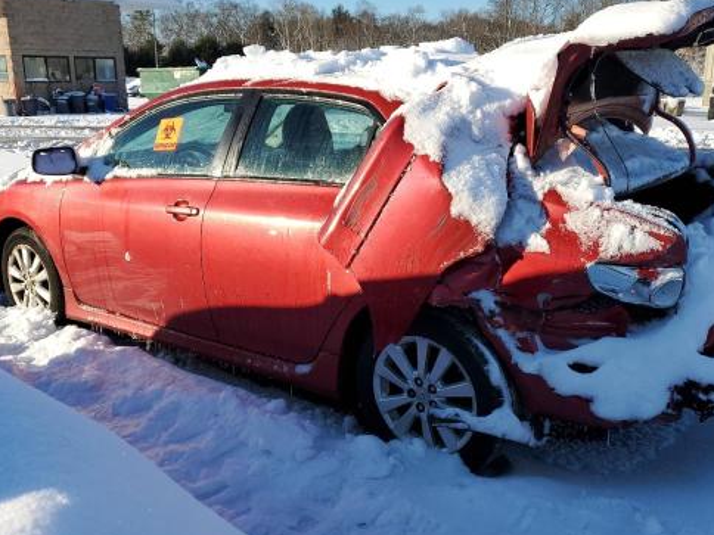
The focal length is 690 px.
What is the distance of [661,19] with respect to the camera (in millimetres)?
2460

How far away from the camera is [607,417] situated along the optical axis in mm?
2503

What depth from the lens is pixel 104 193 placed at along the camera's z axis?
398 cm

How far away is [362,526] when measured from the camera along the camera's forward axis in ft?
8.30

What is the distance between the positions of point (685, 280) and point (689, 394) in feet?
1.37

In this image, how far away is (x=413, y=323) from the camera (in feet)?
9.35

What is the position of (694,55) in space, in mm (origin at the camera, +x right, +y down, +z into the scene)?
(23505, -14808, 46941)

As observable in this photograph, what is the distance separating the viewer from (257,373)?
3.55 meters

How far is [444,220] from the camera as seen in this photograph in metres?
2.66

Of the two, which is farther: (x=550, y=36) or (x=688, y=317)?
(x=550, y=36)

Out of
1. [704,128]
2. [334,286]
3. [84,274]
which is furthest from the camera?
[704,128]

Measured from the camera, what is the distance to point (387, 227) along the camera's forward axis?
2.79m

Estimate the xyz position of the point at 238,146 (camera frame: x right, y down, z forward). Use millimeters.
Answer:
(-595, -608, 3499)

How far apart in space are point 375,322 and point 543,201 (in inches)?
33.1

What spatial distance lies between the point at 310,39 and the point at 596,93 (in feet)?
176

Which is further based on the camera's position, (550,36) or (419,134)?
(550,36)

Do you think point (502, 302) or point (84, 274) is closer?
point (502, 302)

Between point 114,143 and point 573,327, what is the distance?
9.53 ft

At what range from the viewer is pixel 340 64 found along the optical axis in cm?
352

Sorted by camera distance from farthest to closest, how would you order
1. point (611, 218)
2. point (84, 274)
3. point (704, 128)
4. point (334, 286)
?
point (704, 128) > point (84, 274) > point (334, 286) > point (611, 218)

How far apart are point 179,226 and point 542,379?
6.50 feet

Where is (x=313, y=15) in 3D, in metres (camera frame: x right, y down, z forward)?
(-3.80, -22.11, 60.43)

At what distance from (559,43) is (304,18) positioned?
192 ft
